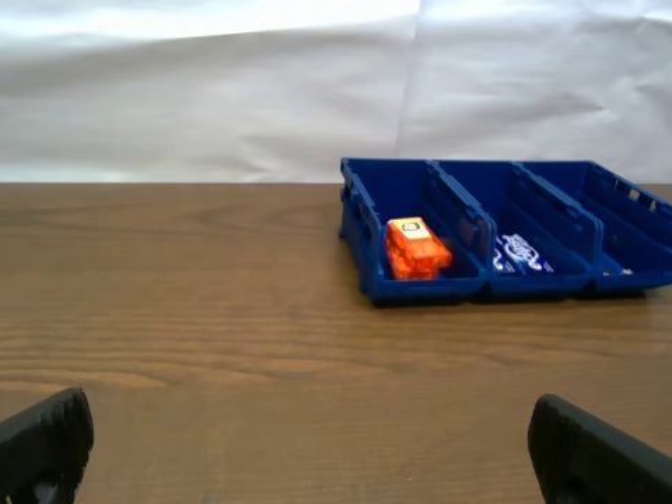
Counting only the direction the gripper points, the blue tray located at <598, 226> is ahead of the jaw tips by 29.7cm.
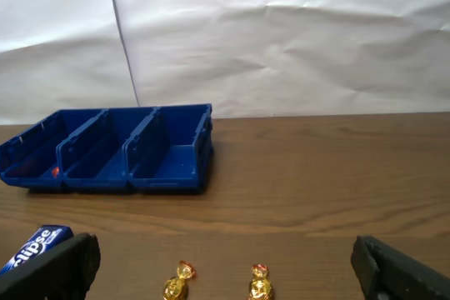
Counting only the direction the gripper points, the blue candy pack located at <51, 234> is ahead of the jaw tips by 15.2cm.
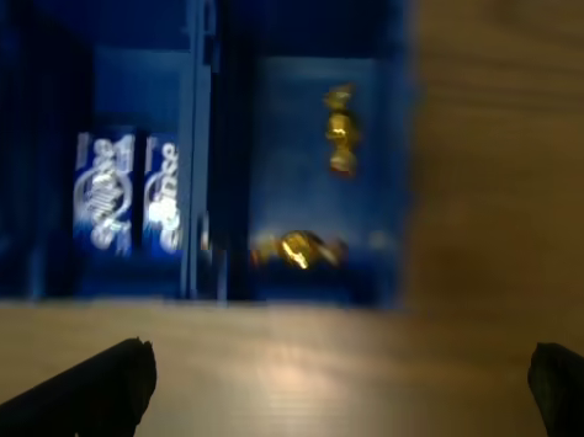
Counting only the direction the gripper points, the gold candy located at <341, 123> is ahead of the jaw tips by 18.4cm.
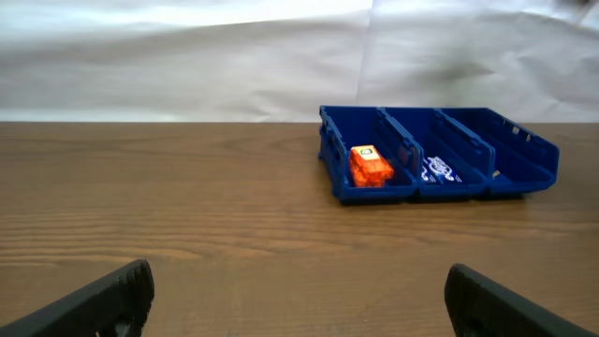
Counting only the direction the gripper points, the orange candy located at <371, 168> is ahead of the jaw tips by 29.1cm.
